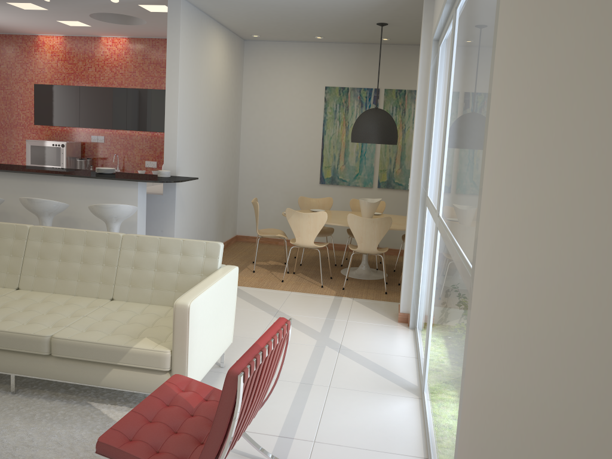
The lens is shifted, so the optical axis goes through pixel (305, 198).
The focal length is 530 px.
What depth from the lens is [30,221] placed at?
225 inches

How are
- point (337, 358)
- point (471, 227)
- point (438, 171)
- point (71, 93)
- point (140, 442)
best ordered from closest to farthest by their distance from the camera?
point (471, 227) < point (140, 442) < point (438, 171) < point (337, 358) < point (71, 93)

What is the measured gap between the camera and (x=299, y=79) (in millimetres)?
8188

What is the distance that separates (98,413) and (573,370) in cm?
315

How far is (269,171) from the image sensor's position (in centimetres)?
841

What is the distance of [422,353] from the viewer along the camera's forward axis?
4.06m

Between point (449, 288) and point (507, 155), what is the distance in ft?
5.21

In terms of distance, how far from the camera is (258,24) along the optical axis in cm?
708

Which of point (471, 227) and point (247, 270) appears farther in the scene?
point (247, 270)

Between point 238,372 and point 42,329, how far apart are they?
6.20 ft

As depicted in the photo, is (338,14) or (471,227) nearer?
(471,227)

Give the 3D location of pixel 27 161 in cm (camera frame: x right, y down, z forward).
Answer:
(-453, -59, 859)

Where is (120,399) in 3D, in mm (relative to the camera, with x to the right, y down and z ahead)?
(-1183, 1283, 3372)

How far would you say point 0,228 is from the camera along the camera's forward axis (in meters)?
4.18

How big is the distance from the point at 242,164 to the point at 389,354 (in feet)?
15.8

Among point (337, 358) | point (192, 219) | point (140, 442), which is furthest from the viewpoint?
point (192, 219)

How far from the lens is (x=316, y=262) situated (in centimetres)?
745

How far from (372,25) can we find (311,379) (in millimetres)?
4631

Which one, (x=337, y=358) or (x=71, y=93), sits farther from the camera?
(x=71, y=93)

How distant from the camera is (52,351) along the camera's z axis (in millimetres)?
3235

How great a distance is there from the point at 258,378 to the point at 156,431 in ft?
1.76

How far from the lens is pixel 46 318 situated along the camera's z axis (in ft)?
11.5

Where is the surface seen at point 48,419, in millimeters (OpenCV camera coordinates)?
(-1504, 1296, 3094)
